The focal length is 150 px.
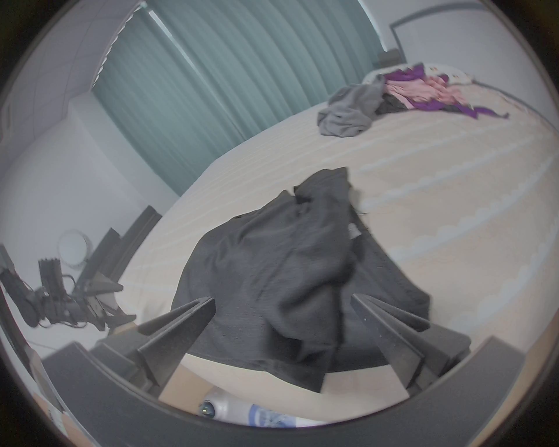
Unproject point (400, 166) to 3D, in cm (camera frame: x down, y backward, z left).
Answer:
(-8.3, -17.4, -17.5)

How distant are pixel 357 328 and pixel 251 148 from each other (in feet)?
2.939

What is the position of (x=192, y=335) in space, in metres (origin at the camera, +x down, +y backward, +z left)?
(0.059, -0.062, 0.046)

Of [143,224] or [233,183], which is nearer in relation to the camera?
[233,183]

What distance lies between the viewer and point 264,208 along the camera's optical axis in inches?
9.66

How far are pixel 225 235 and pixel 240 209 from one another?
10.5 centimetres

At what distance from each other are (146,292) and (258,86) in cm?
170.2

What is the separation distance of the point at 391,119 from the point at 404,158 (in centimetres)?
21.2

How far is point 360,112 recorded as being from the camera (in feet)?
0.886

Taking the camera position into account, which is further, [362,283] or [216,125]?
[216,125]

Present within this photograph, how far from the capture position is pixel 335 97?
0.970 ft

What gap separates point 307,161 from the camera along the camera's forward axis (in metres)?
0.319

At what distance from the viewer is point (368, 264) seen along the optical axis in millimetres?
119

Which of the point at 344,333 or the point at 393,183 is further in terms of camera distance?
the point at 393,183

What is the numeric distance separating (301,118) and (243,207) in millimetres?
818

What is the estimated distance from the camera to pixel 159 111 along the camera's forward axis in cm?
124.5

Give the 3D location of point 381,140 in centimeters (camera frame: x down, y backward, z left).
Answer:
(-16.2, -23.6, -19.9)

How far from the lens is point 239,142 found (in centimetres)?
154.0

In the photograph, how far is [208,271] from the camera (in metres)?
0.202

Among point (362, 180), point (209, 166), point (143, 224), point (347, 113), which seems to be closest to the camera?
point (362, 180)

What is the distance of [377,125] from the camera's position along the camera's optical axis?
28.6 centimetres

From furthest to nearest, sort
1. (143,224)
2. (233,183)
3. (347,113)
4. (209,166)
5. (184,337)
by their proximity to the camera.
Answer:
(143,224), (209,166), (233,183), (347,113), (184,337)

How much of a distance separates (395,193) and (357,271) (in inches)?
4.51
